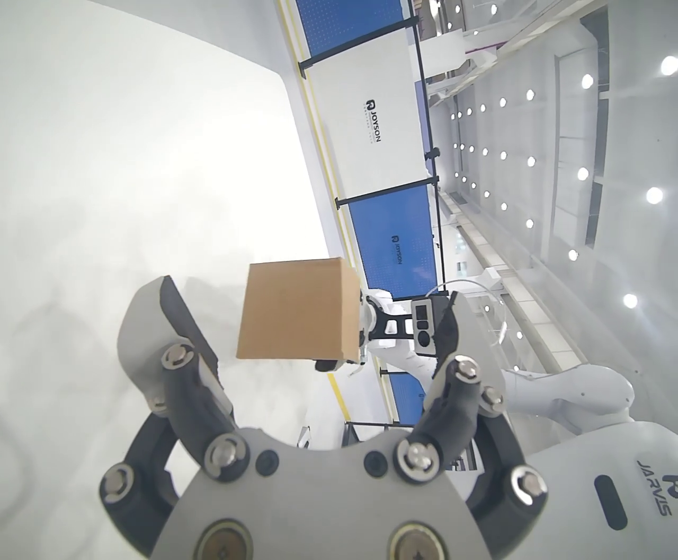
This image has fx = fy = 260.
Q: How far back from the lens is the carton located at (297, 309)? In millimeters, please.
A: 199 mm
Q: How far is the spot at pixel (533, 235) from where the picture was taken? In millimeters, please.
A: 5105 mm
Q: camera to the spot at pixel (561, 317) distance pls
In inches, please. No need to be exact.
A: 186 in
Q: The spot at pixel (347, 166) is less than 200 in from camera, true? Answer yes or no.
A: yes
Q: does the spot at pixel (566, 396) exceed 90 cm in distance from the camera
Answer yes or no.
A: no
